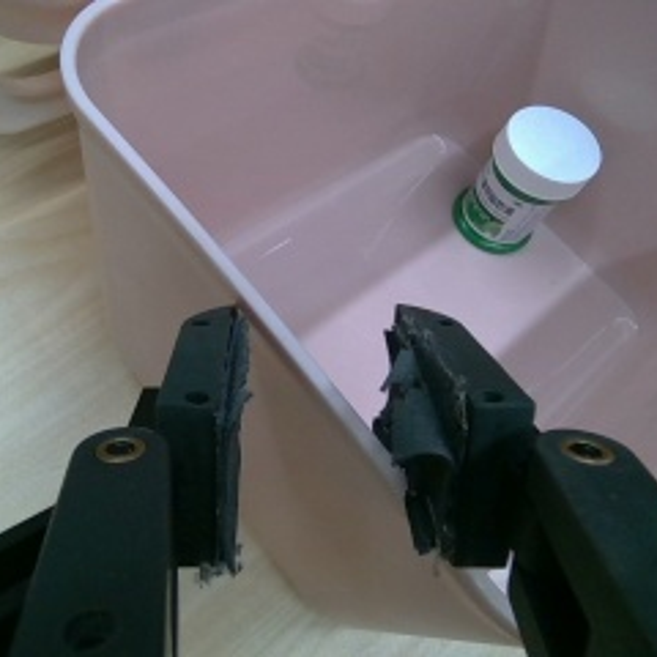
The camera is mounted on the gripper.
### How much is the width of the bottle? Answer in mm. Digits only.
33

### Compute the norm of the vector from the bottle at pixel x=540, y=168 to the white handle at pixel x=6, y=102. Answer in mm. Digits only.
209

